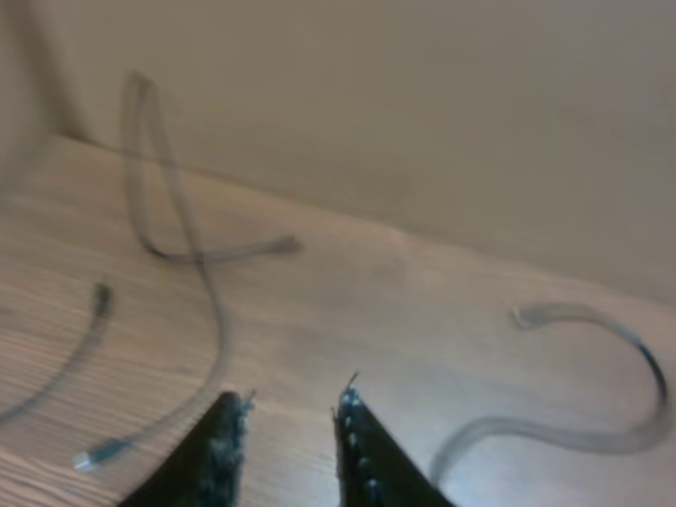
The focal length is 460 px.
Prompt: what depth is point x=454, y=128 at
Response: 46.6 cm

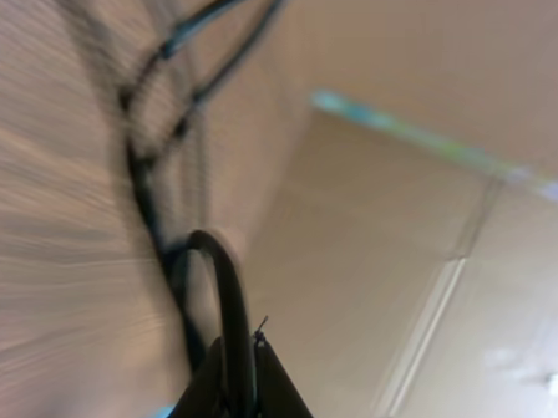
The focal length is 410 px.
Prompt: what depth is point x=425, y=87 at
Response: 75.9 cm

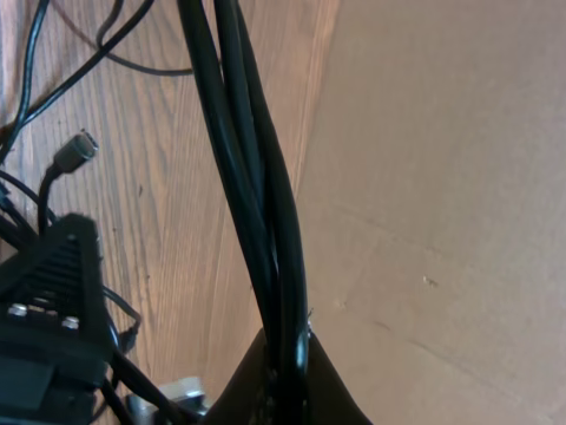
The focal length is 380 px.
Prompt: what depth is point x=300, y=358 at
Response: 7.3 cm

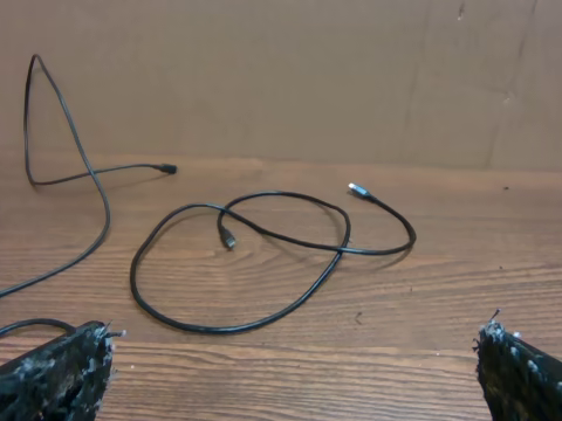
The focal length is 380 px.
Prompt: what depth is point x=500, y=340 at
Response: 8.4 cm

